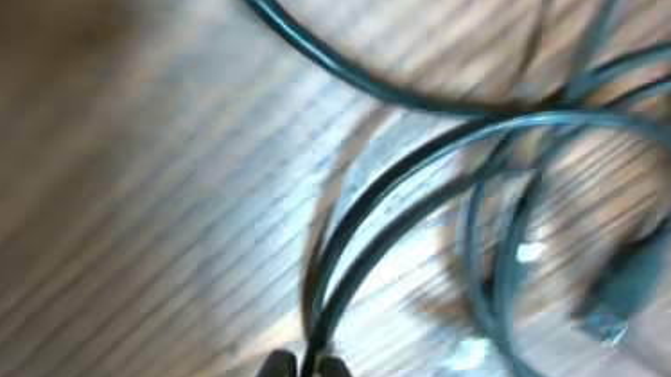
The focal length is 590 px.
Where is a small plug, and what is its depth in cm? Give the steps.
Position in the image: (621, 291)
Endpoints: (592, 337), (666, 222)
Span in pixels = sqrt((666 - 592)**2 + (337 - 222)**2) = 137 px
Actual span ~ 5.1 cm
Distance from the camera = focal length * actual span / span in pixels = 590 * 5.1 / 137 = 22.0 cm
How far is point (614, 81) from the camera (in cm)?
16.6
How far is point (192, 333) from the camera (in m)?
0.162
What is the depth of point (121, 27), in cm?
12.0
